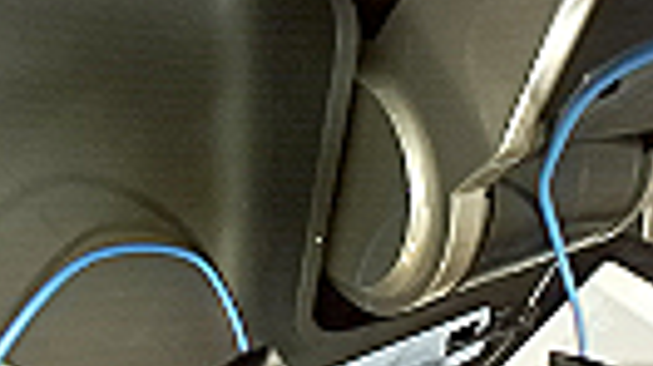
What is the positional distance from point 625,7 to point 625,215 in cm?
15.3

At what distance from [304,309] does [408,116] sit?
0.12 meters

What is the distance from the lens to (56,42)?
0.16 metres

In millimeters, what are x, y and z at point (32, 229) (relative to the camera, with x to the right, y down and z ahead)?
(-116, 19, 172)

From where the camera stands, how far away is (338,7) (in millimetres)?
169

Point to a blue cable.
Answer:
(551, 185)

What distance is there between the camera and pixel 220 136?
0.20 meters

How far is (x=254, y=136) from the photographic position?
0.660 feet

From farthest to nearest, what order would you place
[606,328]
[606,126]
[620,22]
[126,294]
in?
[606,328] > [126,294] > [606,126] > [620,22]

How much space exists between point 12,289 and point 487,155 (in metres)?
0.19

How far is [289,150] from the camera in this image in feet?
0.64

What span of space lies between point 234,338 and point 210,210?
8.4 centimetres

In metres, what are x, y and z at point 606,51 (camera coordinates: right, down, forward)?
(0.082, -0.038, 0.131)

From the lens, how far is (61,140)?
167 millimetres

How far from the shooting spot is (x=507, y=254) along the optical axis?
194 millimetres

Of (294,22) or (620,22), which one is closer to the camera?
(620,22)

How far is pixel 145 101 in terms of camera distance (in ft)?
0.59

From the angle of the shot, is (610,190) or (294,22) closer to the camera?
(294,22)
